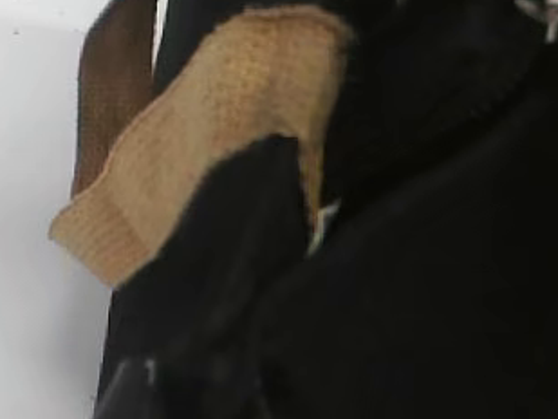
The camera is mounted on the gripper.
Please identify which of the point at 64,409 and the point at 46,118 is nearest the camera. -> point at 64,409
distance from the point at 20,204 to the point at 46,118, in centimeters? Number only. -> 4.2
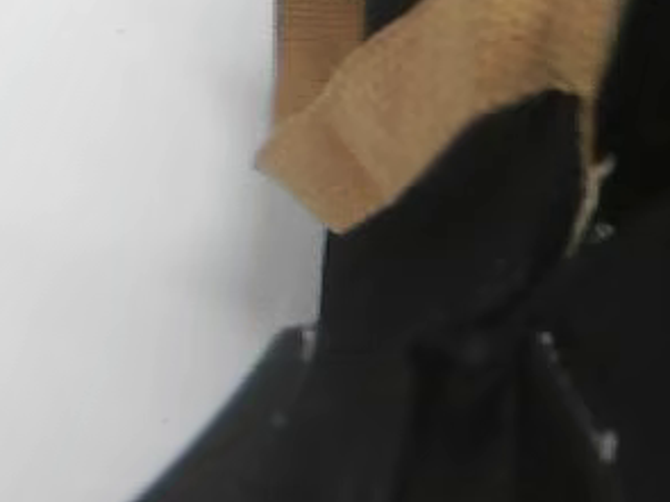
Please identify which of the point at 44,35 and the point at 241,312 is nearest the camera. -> point at 241,312
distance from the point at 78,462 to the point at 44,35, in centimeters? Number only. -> 13.8
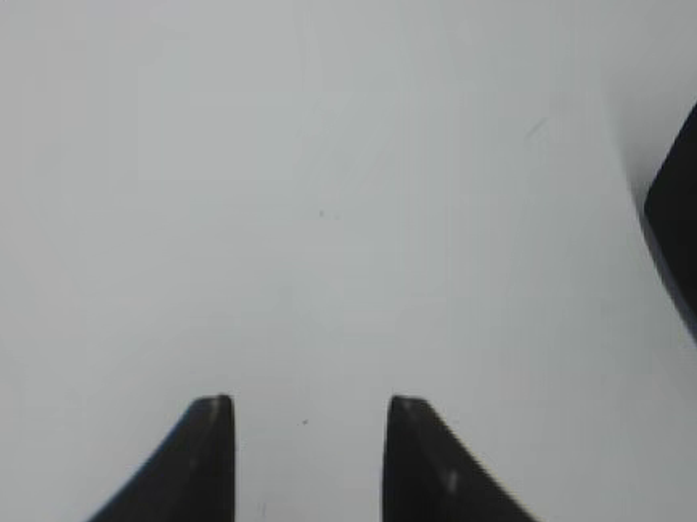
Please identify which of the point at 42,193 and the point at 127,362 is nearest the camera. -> point at 127,362
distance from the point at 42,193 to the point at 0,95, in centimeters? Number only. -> 10.3
